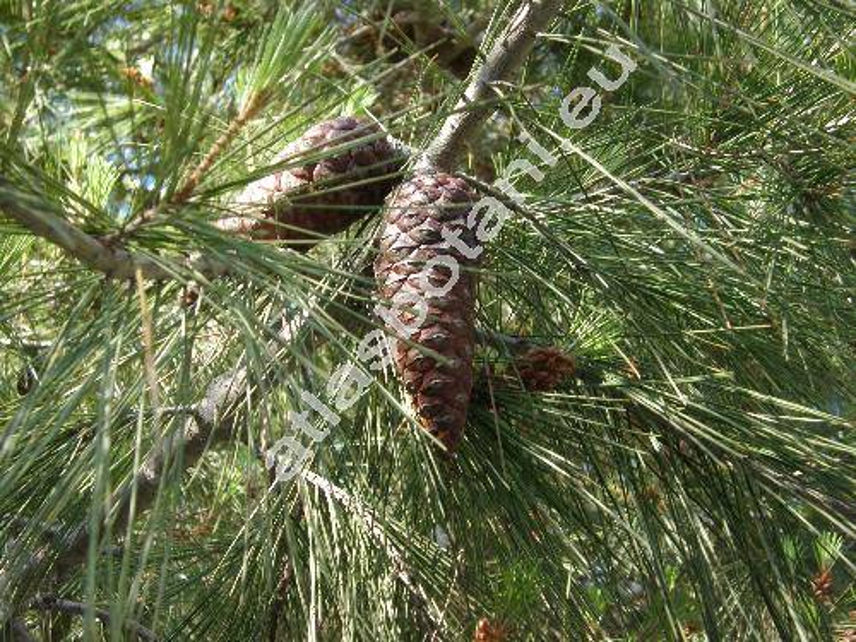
**Question:** How far does the large pine cone seen at (444, 310) lie from the point of view of this shot, in cm?
**Answer:** ~71.1 cm.

**Question:** How far away does pixel (832, 493) sit from the point where this was shot, in cm?
**Answer:** ~75.0 cm.

**Question:** Estimate depth: pixel (723, 324). (in cm)
**Answer:** ~83.0 cm.

**Question:** What is the distance between the camera and pixel (557, 362), in cm?
**Answer:** ~77.4 cm.

**Question:** Guess how far pixel (410, 226) is from the lens. (in cm)
**Answer:** ~71.9 cm.

**Question:** Please give distance of pixel (723, 324) from the large pine cone seen at (444, 310). (in cm)
**Answer:** ~18.6 cm.

